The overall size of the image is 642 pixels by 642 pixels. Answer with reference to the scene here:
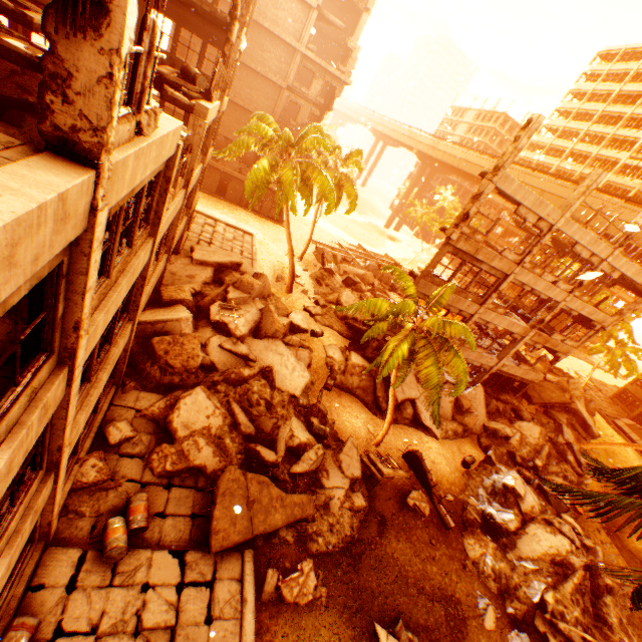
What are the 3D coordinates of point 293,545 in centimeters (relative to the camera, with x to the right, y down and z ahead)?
(-92, 747, 1070)

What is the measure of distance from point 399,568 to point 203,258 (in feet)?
57.3

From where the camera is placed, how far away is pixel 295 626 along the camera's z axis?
8.91 meters

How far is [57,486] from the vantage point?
6555 mm

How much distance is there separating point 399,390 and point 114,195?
56.2ft

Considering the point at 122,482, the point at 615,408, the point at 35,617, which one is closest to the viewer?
the point at 35,617

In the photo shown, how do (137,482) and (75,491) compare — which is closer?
(75,491)

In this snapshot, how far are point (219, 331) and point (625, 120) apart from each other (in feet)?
221

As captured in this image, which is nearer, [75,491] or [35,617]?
[35,617]

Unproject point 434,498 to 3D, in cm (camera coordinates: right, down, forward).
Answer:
(544, 845, 1533)

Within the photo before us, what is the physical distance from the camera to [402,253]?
6869cm

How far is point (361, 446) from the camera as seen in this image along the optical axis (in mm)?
16359

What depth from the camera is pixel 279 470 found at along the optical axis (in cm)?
1198

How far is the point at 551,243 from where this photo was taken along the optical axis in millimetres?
28297

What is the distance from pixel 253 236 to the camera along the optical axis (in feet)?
97.1

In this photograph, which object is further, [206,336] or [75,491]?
[206,336]

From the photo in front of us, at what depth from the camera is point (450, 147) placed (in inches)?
2308

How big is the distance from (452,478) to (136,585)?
15.0 meters

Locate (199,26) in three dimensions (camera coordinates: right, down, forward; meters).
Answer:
(-6.56, -15.84, 17.27)

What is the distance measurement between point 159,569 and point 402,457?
11.7 m

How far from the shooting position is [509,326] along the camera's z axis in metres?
21.0

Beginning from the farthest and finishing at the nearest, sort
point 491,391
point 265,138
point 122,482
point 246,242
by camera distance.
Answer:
1. point 246,242
2. point 491,391
3. point 265,138
4. point 122,482

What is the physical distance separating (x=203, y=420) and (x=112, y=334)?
186 inches
